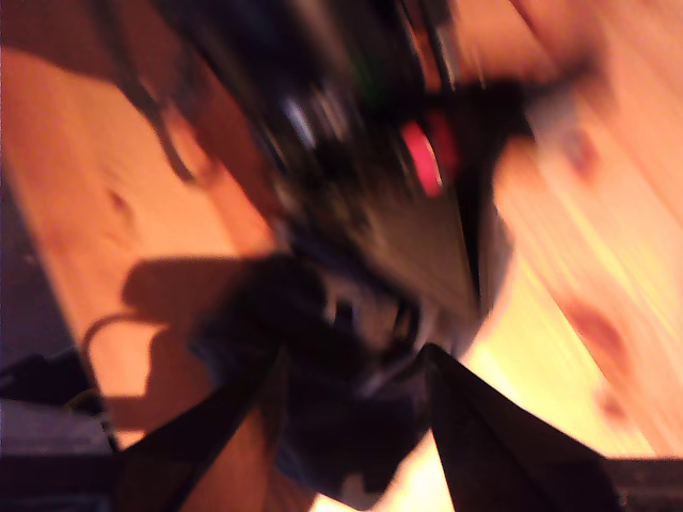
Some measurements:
Measured in 3D, the distance from the surface at (329, 435) to the underwear seen at (311, 352) is 4.2 centimeters.
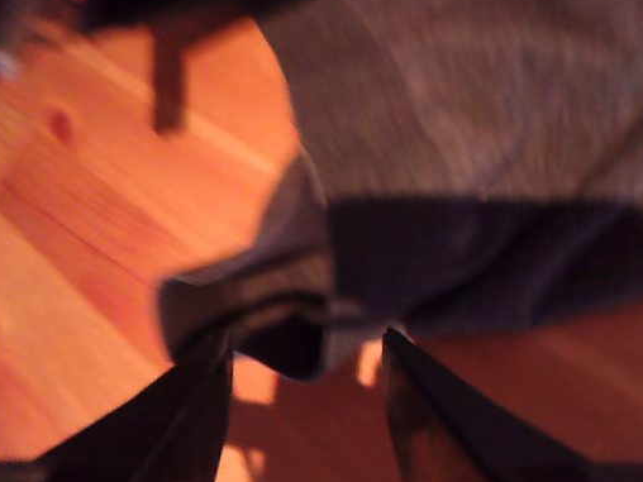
Measured in 3D, the distance from the surface at (33, 251) to the surface at (296, 394) is 15.6 centimeters.
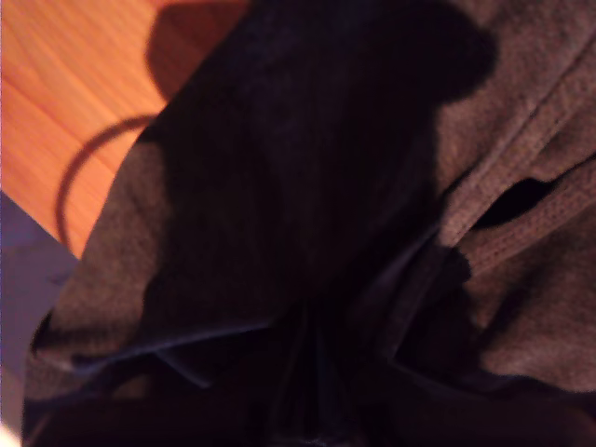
Measured in 3D, the distance from the underwear seen at (522, 280) to the surface at (565, 84) is 5.6 centimeters.
